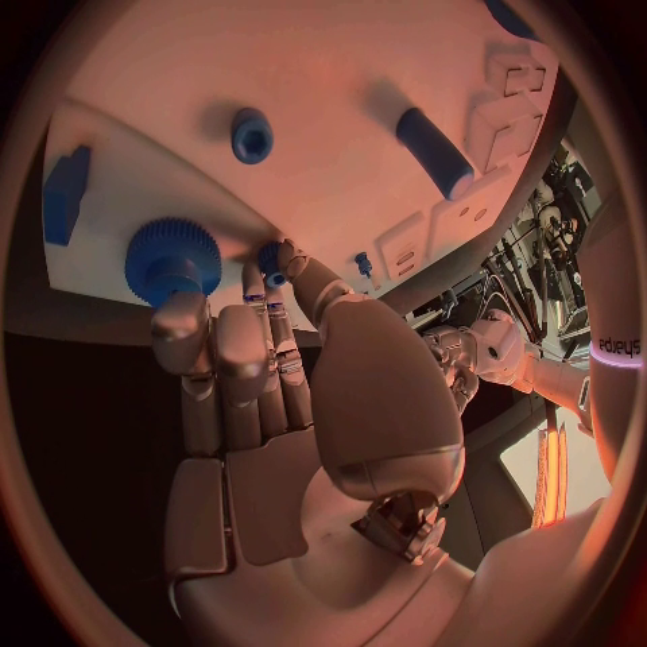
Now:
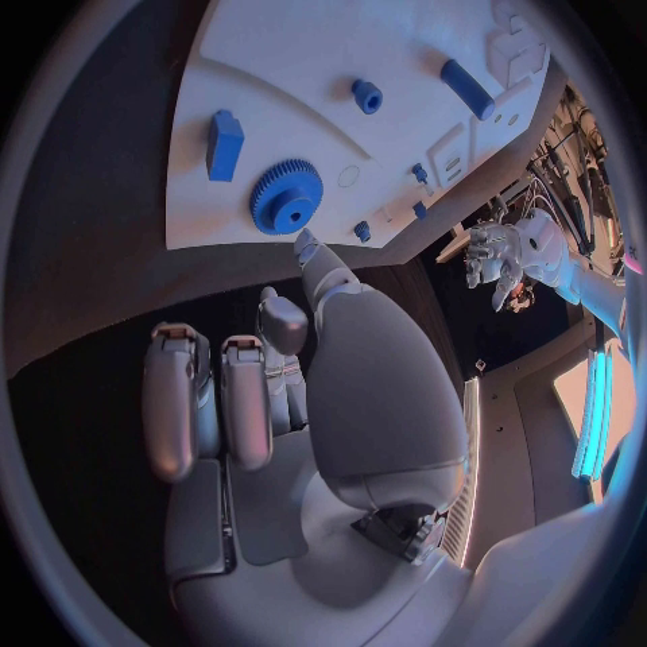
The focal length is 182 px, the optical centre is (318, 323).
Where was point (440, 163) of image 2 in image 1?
[389, 256]
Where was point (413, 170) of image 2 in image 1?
[355, 259]
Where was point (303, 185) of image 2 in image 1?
[190, 255]
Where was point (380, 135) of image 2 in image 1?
[304, 205]
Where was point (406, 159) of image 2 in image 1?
[346, 246]
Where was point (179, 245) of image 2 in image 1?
[63, 284]
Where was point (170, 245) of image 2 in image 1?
[54, 281]
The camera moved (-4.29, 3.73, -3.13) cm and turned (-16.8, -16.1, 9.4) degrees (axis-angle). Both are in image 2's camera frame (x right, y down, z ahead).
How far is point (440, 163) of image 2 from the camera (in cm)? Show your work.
In image 1: (389, 256)
Lens distortion: too large to triangulate
Depth by eye: about 16.1 cm
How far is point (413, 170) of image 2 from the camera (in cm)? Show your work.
In image 1: (355, 259)
Lens distortion: too large to triangulate
Depth by eye: about 16.9 cm
